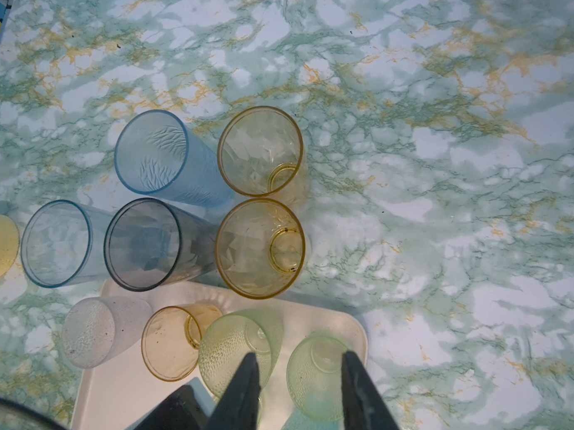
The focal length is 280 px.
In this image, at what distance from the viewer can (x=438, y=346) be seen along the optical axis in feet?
1.085

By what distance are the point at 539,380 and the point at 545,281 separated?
10.3 centimetres

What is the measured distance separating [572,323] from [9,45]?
0.975 m

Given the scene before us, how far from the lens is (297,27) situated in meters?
0.427

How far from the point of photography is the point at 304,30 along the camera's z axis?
0.423 meters

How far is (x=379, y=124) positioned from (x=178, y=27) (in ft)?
1.219

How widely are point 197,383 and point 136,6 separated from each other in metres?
0.589

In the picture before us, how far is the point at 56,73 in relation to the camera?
51.6 cm

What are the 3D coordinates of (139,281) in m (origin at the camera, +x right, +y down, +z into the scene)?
(-0.142, 0.061, 0.281)

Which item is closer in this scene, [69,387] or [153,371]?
[153,371]

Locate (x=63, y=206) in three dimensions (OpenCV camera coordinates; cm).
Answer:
(-23.5, -0.9, 30.6)

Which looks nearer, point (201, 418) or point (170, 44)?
point (201, 418)

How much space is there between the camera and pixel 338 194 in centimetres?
38.0

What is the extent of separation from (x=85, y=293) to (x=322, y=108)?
0.444 meters

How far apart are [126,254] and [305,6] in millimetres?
416

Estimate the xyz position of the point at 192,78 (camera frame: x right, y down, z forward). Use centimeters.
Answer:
(-15.2, -20.7, 45.5)

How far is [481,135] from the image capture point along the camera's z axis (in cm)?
35.0

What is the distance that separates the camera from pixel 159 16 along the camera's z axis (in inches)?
19.07

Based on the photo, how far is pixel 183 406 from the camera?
155 mm

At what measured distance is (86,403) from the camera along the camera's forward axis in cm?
41.4

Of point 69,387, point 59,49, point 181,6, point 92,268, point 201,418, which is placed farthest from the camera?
point 59,49

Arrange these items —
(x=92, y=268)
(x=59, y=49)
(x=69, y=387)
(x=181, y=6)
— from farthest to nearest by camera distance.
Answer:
(x=59, y=49)
(x=181, y=6)
(x=69, y=387)
(x=92, y=268)

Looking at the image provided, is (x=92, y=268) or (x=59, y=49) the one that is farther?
(x=59, y=49)
